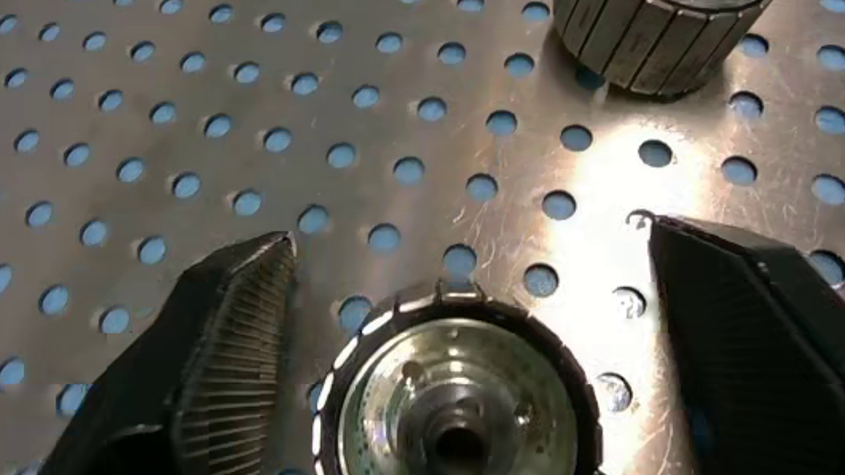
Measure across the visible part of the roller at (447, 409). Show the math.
Physical size ≈ 3.7 cm
Opposite edges: (318, 409), (593, 409)
Size in pixels = 593 - 318 = 275 px
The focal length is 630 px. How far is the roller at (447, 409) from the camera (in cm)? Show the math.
Distance from the camera = focal length × physical size / size in pixels = 630 × 3.7 / 275 = 8.5 cm
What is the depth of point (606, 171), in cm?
12.2
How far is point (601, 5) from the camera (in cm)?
11.5
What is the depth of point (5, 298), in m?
0.127
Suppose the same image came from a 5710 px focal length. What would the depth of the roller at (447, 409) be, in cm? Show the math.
Distance from the camera = focal length × physical size / size in pixels = 5710 × 3.7 / 275 = 76.8 cm
